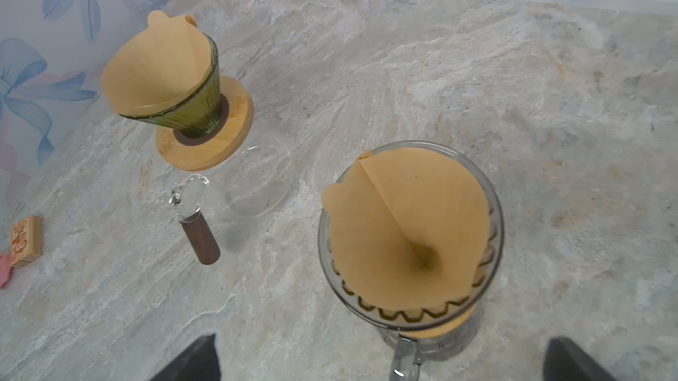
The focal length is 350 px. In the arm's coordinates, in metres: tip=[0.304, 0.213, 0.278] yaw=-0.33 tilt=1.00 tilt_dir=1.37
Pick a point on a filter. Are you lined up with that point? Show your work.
Filter: pixel (407, 224)
Spot straight below the gripper: (436, 364)
Offset right in the picture ~ -0.007 m
Offset up in the picture ~ 0.082 m
Picture right, in the arm's axes = (cos(yaw), sin(yaw)) = (cos(-0.33), sin(-0.33)) = (0.946, -0.324)
Picture up, in the arm's axes = (-sin(yaw), cos(yaw)) = (0.324, 0.946)
Move = offset right * picture right + offset up * picture up = -0.007 * (0.946, -0.324) + 0.082 * (0.324, 0.946) = (0.020, 0.080) m
Goal = tip + move = (0.304, 0.213) + (0.020, 0.080) = (0.324, 0.293) m
Distance to move = sqrt(0.020**2 + 0.080**2) = 0.082 m
Lined up (within 0.02 m)? 0.082 >= 0.02, so no
